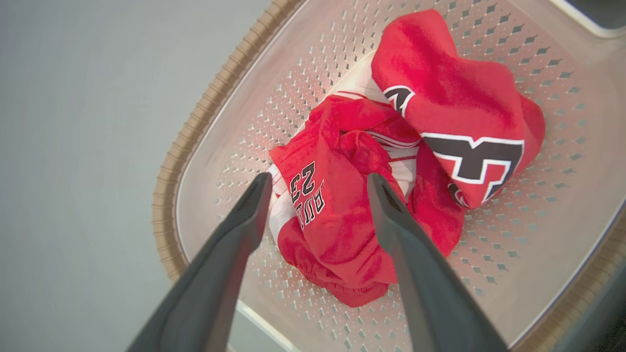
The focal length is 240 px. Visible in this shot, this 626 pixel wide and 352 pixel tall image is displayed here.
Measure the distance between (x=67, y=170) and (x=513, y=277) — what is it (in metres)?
0.519

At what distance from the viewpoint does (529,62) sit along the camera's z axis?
182 millimetres

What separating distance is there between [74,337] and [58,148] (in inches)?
11.09

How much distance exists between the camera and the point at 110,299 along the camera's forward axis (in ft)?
1.057

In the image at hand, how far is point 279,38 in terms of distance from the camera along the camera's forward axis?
149mm

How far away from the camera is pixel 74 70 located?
0.314 metres

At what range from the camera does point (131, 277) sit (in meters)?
0.319

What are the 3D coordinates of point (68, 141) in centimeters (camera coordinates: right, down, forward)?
(-34.2, -3.9, 31.8)

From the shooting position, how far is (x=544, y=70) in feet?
0.585

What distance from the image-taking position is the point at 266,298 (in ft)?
0.582

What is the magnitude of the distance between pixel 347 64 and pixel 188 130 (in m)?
0.163

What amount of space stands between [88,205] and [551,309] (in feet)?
1.620

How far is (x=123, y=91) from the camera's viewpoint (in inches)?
12.25

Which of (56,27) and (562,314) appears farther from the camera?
(56,27)

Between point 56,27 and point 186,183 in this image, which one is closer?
point 186,183

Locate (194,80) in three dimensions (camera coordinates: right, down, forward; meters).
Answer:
(-0.153, -0.114, 0.305)

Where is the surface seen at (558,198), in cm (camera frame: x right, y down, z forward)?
(18.7, 2.2, 17.5)

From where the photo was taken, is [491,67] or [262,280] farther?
[262,280]

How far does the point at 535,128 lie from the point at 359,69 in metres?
0.162

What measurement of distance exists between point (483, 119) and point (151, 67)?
373 millimetres

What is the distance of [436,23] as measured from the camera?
16.7 centimetres
